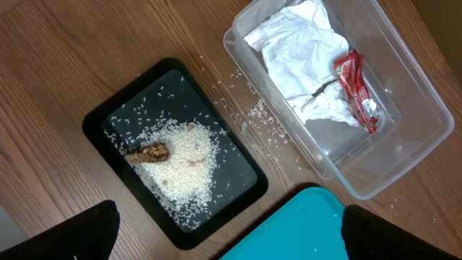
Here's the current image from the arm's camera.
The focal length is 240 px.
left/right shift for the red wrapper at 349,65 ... 7.5 inches right.
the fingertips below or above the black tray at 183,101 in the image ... Below.
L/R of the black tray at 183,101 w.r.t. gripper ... Left.
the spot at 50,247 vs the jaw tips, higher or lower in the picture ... Lower.
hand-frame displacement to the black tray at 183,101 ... 3.3 inches left, then 2.3 inches down, then 12.2 inches forward.
